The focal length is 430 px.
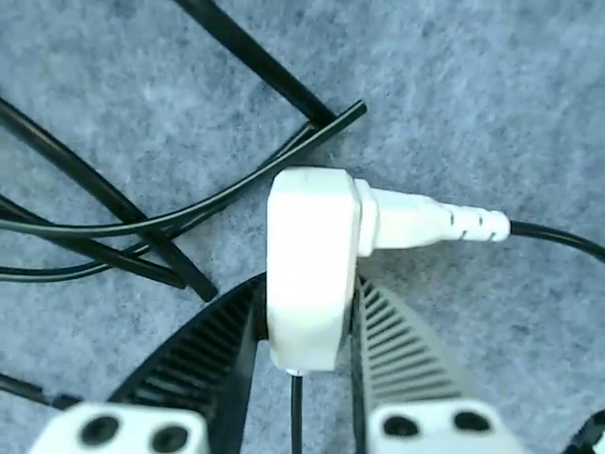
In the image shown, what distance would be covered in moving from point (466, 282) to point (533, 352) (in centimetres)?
3.5

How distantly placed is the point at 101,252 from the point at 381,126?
8.6cm

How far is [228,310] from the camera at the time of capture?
0.11m

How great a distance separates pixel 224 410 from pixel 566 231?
4.05 inches

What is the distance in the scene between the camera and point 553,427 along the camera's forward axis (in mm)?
150

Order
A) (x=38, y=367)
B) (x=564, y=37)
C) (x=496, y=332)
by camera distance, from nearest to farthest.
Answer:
(x=564, y=37), (x=496, y=332), (x=38, y=367)

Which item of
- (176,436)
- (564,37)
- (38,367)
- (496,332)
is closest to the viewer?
(176,436)

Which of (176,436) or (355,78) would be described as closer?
(176,436)

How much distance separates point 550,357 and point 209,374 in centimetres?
11.1

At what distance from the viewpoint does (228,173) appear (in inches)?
4.80

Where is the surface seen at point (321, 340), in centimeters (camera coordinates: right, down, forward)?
(0.5, 3.1, 11.6)

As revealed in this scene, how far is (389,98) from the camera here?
110 millimetres

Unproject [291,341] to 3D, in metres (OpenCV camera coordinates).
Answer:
(-0.003, 0.032, 0.117)

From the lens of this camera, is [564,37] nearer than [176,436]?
No

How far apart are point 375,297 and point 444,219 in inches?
1.06

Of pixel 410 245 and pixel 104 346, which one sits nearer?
pixel 410 245

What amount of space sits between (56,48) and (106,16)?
0.055 ft

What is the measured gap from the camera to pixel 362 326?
10.4 cm

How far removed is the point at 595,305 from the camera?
5.10 inches

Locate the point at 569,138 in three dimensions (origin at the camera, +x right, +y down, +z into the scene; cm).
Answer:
(6.9, -2.3, 11.0)

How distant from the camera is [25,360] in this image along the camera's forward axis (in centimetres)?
15.7

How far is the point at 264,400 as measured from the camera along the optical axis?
0.16m

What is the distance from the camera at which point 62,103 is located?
0.12m
